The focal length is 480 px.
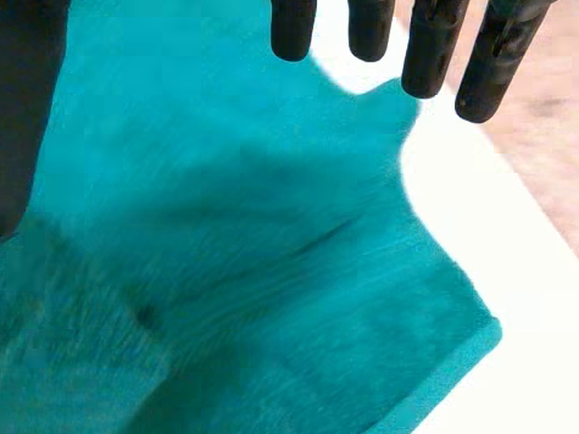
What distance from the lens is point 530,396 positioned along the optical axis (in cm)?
32.5

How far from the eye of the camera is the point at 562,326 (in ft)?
1.376

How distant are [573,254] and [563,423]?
262 millimetres

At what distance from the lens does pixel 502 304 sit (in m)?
0.373

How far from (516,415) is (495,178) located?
0.925 ft

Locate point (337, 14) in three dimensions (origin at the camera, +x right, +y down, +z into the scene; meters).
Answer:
(0.049, -0.209, 0.499)

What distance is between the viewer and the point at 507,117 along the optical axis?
0.554 metres

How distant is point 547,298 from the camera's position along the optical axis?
432 millimetres

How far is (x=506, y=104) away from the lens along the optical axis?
55.2 cm

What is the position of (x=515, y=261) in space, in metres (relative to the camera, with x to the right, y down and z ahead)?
(0.201, 0.040, 0.432)

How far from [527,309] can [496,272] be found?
38 millimetres

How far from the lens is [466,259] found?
1.238ft

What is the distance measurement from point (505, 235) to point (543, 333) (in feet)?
0.321

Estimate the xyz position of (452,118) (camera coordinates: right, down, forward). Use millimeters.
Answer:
(181, -109, 541)

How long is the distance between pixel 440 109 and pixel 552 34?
13.3 cm

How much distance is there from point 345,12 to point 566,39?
22.9 centimetres

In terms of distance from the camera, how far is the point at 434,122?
0.500 m

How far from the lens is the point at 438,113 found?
1.714 ft
